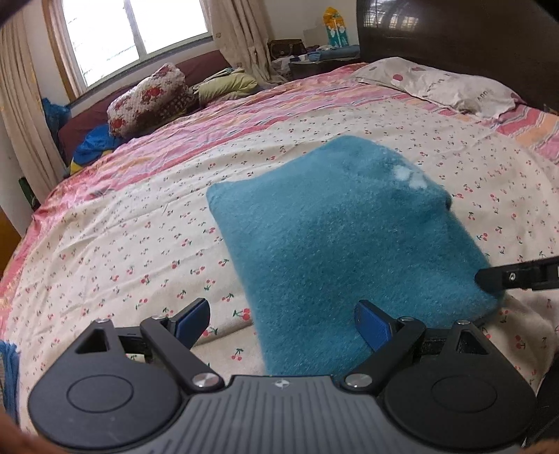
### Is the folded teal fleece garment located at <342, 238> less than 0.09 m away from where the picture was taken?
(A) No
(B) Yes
A

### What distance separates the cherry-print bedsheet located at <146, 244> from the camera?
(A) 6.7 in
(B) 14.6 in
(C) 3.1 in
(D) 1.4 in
B

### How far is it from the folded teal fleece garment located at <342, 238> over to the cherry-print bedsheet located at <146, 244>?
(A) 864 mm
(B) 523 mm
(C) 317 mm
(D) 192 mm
C

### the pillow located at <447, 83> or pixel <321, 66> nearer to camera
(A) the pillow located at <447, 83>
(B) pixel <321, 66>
A

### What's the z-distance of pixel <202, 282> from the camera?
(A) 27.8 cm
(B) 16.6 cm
A

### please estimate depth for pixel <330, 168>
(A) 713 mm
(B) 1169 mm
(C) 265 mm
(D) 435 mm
C

